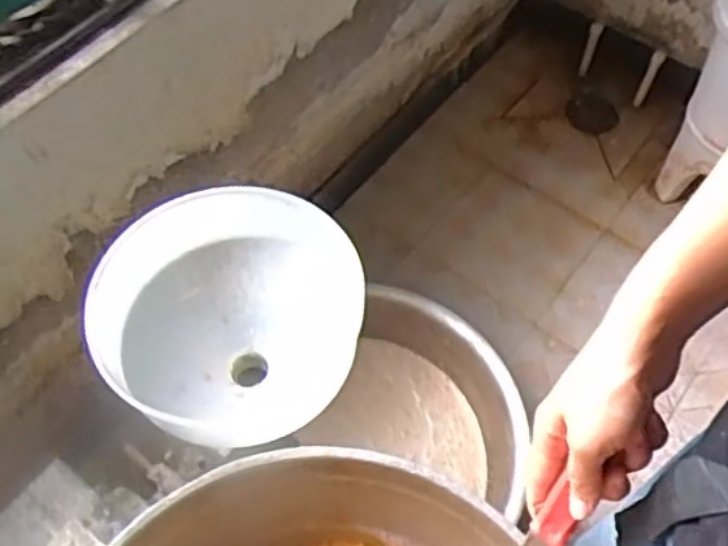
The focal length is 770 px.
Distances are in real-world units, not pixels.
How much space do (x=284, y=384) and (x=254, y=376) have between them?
7.7 cm

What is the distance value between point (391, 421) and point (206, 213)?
2.325ft

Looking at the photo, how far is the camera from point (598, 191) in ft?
5.634

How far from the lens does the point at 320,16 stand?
1.204 meters

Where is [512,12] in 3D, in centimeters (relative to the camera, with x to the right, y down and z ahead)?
(34.8, -60.9, 179.4)

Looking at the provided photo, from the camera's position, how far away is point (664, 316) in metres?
0.425

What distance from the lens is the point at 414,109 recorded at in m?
1.678

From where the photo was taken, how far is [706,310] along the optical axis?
0.434m

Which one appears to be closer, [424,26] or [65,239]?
[65,239]

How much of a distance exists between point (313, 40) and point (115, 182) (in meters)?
0.400

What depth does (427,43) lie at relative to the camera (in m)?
1.594

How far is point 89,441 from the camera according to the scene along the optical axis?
1.200 meters

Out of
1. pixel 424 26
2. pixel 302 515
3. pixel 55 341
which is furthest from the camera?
pixel 424 26

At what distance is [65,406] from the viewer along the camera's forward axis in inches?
45.57

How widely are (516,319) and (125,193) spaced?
2.613 feet

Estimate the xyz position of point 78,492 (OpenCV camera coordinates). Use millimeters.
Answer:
(-288, 221, 775)

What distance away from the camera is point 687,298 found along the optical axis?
42.3cm

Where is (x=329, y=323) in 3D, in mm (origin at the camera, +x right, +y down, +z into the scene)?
(-35, 51, 786)

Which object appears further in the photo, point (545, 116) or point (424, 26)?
point (545, 116)

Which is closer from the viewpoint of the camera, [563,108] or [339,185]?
[339,185]

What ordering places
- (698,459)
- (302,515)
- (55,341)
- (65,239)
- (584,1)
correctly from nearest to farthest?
(698,459) → (302,515) → (65,239) → (55,341) → (584,1)

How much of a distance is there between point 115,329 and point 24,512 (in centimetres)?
22.0

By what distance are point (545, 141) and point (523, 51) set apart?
0.221 metres
